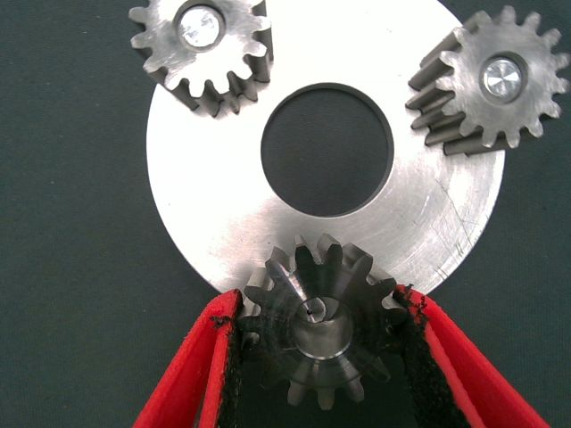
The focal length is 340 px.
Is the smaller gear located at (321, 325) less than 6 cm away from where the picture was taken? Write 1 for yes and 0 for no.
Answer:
0
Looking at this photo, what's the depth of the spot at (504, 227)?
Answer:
I'd say 14.5 cm.
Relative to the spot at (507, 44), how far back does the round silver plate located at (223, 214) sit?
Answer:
Approximately 2.8 cm.
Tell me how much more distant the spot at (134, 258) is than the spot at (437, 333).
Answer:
Roughly 6.4 cm farther from the camera.
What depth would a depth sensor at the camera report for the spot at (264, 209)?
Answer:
About 13.5 cm from the camera.
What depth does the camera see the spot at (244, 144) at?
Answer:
Somewhere near 13.3 cm.
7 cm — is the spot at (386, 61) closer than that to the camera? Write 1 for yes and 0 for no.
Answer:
0
